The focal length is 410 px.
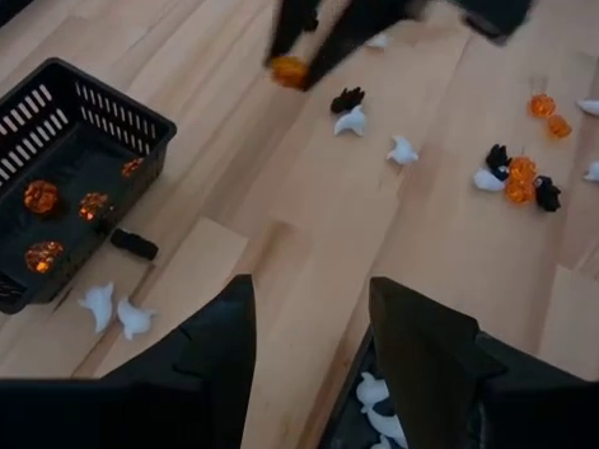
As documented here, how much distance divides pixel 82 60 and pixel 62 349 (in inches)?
9.97

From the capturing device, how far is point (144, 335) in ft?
0.905

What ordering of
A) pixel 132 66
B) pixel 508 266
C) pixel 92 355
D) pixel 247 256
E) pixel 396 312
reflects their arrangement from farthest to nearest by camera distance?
1. pixel 132 66
2. pixel 508 266
3. pixel 247 256
4. pixel 92 355
5. pixel 396 312

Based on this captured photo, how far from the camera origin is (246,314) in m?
0.083

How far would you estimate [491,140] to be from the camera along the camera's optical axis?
392mm

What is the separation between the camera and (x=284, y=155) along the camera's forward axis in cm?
35.2

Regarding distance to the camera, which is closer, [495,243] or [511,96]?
[495,243]

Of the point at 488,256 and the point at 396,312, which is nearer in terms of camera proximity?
the point at 396,312

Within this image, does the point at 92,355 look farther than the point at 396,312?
Yes

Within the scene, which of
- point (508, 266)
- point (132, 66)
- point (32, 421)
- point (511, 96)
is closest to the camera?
point (32, 421)

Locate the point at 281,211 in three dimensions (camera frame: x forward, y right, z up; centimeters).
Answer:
(33.0, -1.5, 1.0)

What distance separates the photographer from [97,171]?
319mm

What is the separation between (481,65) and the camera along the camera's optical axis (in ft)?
1.418

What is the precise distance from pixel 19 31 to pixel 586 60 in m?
0.579

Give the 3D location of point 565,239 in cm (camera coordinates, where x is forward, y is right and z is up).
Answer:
(35.8, 22.7, -1.3)

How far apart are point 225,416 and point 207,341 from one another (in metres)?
0.013

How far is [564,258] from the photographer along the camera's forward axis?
1.149 feet

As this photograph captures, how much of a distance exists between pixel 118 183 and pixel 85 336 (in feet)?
0.383

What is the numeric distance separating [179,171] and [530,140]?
1.072 feet

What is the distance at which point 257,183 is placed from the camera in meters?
0.337

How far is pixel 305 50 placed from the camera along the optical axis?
1.334ft

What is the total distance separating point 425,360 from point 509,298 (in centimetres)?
29.0

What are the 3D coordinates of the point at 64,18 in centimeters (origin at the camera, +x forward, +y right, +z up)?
(37.9, -22.3, 19.5)
